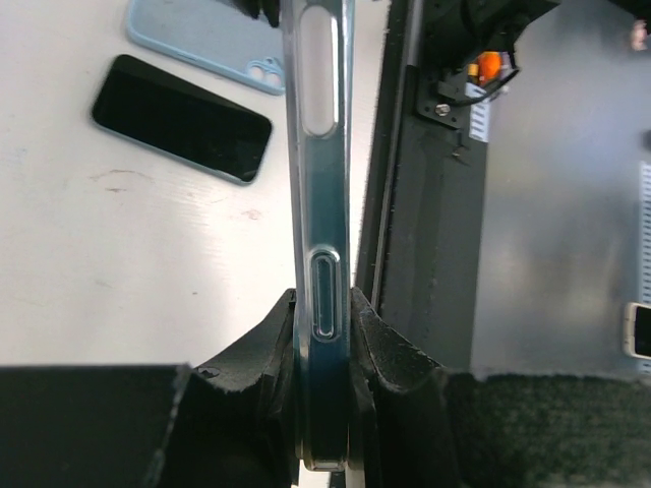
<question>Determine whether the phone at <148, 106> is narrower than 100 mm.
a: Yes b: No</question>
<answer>a</answer>
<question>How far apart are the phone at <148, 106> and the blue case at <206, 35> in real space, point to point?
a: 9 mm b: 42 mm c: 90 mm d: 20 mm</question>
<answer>c</answer>
